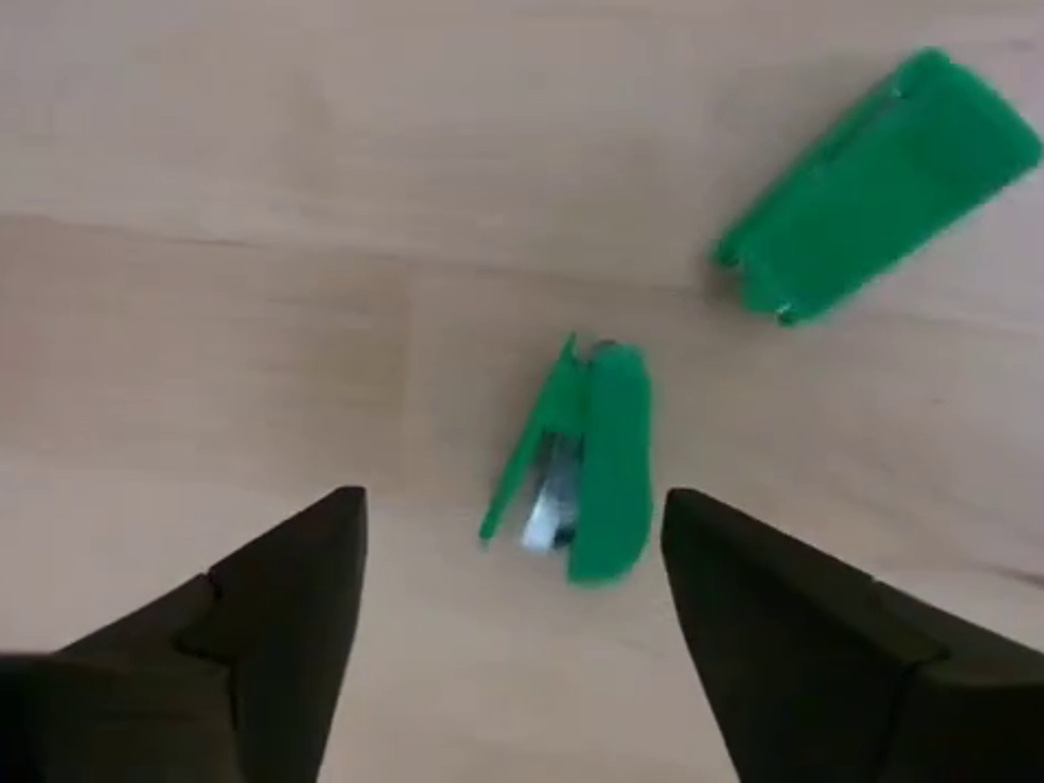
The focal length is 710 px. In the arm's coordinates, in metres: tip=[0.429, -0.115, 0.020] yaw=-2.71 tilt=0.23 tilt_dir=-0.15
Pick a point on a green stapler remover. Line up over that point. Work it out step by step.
Green stapler remover: pixel (880, 185)
Where the gripper would land: (524, 477)
Gap right in the image ≈ 0.052 m
Gap up in the image ≈ 0.050 m
Image right, in the arm's axes = (cos(yaw), sin(yaw)) = (cos(-2.71), sin(-2.71)) = (-0.908, -0.418)
Image up, in the arm's axes = (-sin(yaw), cos(yaw)) = (0.418, -0.908)
Move = gap right * image right + gap up * image up = 0.052 * (-0.908, -0.418) + 0.050 * (0.418, -0.908) = (-0.026, -0.067) m
New position = tip + move = (0.429, -0.115) + (-0.026, -0.067) = (0.403, -0.182) m
Distance to move = sqrt((-0.026)^2 + (-0.067)^2) = 0.072 m
Already lined up (within 0.02 m)? 0.072 >= 0.02, so no
